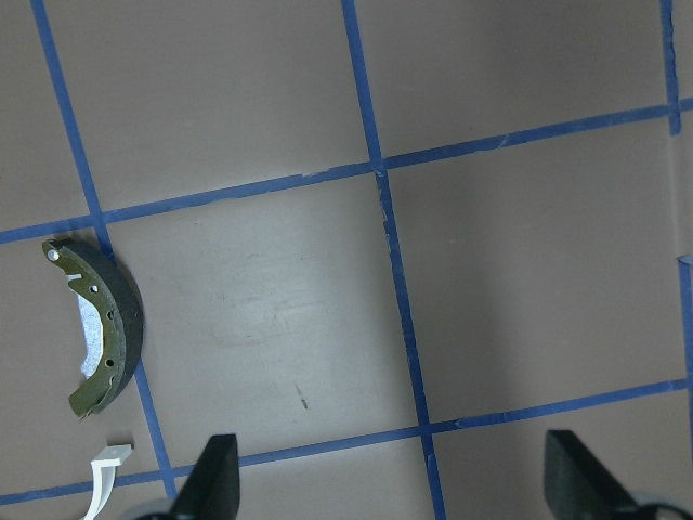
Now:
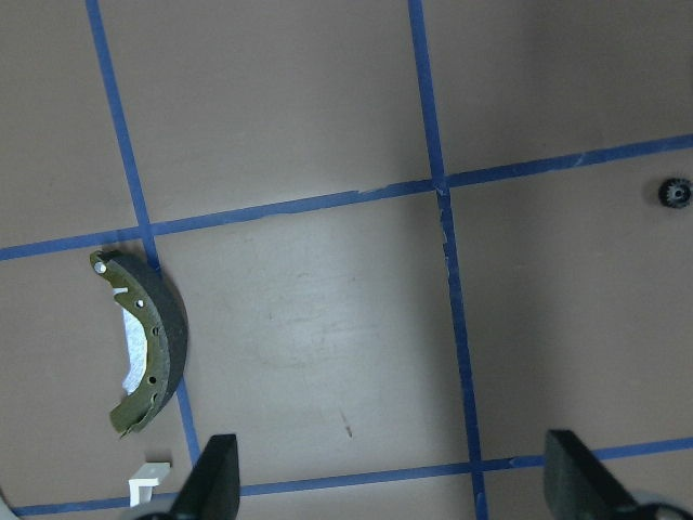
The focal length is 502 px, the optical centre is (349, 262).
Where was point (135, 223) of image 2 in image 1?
[87, 212]
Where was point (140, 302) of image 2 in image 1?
[94, 288]
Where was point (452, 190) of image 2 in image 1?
[389, 171]
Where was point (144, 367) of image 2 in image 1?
[101, 351]
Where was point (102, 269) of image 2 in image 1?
[55, 256]
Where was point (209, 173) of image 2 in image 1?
[158, 161]
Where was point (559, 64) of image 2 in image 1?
[481, 53]
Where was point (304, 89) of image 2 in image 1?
[247, 79]
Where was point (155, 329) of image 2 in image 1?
[110, 313]
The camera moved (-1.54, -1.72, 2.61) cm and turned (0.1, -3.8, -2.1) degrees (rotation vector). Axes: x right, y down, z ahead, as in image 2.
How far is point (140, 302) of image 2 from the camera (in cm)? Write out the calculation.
In image 1: (94, 288)
Lens distortion: small
Corrected for the turn = (94, 288) rotated by (-0.1, 3.8, 2.1) degrees = (134, 280)
Disparity in y = 280 - 302 = -22 px
Pixels from centre = 280 - 262 = 18 px
Depth = (focal length * move down - pixels from centre * move ahead) / disparity = (502 * (-1.72) - 18 * 2.61) / (-22) = (-863.44 - 46.98) / (-22) = -910.42 / (-22) = 41.4 cm
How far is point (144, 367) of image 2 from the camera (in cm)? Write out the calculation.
In image 1: (101, 351)
Lens distortion: small
Corrected for the turn = (101, 351) rotated by (-0.1, 3.8, 2.1) degrees = (138, 341)
Disparity in y = 341 - 367 = -26 px
Pixels from centre = 341 - 262 = 79 px
Depth = (focal length * move down - pixels from centre * move ahead) / disparity = (502 * (-1.72) - 79 * 2.61) / (-26) = (-863.44 - 206.19) / (-26) = -1069.63 / (-26) = 41.1 cm
